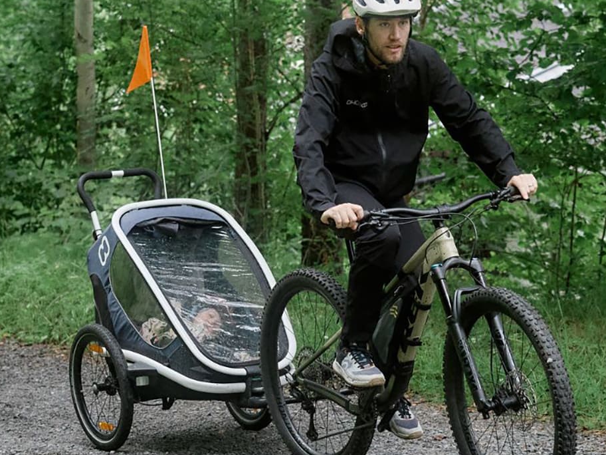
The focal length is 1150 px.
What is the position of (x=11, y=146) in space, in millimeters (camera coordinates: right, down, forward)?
(-3372, -943, 13161)

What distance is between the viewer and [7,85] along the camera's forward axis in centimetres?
1287

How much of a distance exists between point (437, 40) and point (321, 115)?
15.6ft

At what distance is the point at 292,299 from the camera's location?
500cm

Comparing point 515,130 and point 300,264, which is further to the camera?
point 300,264

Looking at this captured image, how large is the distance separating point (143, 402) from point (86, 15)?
23.7 ft

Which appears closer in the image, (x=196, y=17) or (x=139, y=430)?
(x=139, y=430)

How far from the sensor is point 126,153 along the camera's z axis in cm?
1142

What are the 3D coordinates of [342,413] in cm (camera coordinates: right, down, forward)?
(17, 78, 487)

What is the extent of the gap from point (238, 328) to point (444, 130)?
4.26m

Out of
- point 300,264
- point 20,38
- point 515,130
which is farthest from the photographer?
point 20,38

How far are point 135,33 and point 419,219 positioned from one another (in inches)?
305

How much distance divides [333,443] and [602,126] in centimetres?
412

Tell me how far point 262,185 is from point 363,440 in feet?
19.5

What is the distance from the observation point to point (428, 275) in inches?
170

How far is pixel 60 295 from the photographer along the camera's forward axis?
8963 millimetres

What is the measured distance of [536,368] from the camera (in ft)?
12.8

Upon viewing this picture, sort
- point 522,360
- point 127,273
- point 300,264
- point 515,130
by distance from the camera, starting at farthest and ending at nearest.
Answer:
point 300,264
point 515,130
point 127,273
point 522,360

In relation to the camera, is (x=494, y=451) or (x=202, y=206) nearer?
(x=494, y=451)

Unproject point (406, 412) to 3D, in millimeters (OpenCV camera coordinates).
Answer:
(420, 754, 4706)

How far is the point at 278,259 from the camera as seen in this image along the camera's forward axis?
32.4 feet

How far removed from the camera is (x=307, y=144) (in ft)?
14.2

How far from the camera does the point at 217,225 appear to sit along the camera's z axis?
5787mm
